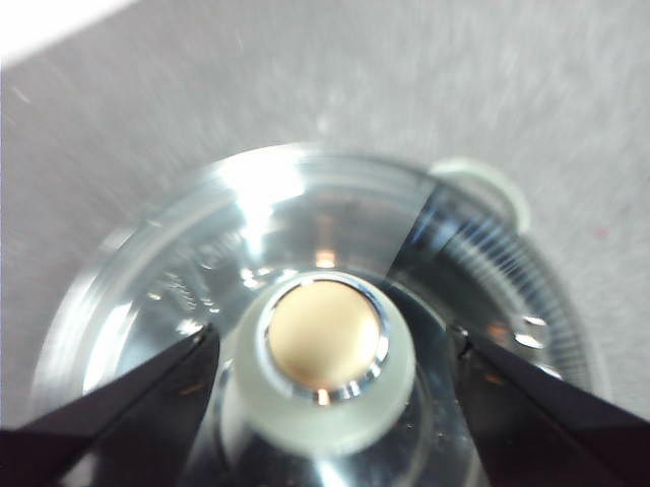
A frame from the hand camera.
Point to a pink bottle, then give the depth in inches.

I can't find the pink bottle in this picture.

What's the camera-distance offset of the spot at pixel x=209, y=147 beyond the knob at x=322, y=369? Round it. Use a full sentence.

Along the viewing axis, the spot at pixel x=209, y=147 lies beyond the knob at x=322, y=369 by 11 in.

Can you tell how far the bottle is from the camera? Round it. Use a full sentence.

I don't see a bottle.

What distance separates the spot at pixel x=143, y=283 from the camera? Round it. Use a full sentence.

From the lens, the spot at pixel x=143, y=283 is about 9 in away.

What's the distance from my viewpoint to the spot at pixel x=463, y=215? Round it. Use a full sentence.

The z-distance from the camera to the spot at pixel x=463, y=215 is 10 in.

